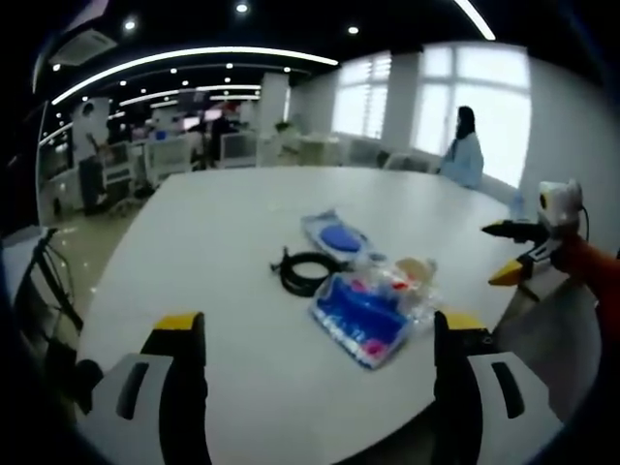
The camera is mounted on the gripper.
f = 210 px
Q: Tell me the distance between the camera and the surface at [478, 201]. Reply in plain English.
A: The surface at [478, 201] sits 1.156m from the camera.
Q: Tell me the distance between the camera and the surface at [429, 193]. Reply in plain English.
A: The surface at [429, 193] sits 1.030m from the camera.
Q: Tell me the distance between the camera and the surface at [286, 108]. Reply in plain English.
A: The surface at [286, 108] sits 5.657m from the camera.
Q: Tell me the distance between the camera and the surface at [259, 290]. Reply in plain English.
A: The surface at [259, 290] sits 0.312m from the camera.
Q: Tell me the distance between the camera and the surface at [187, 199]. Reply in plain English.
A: The surface at [187, 199] sits 0.611m from the camera.
